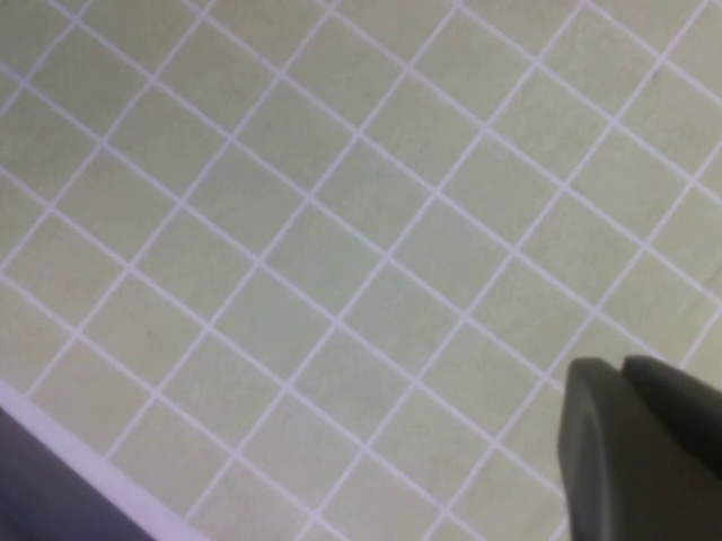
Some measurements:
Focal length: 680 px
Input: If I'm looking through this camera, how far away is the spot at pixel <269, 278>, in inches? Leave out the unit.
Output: 12.8
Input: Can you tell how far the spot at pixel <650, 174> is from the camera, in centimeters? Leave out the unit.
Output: 33.5
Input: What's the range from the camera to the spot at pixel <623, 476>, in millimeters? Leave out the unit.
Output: 78
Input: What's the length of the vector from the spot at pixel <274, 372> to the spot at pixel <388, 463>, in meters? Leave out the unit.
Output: 0.070
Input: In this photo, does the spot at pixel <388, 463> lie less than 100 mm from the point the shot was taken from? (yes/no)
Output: No
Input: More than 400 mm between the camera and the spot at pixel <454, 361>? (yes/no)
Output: No
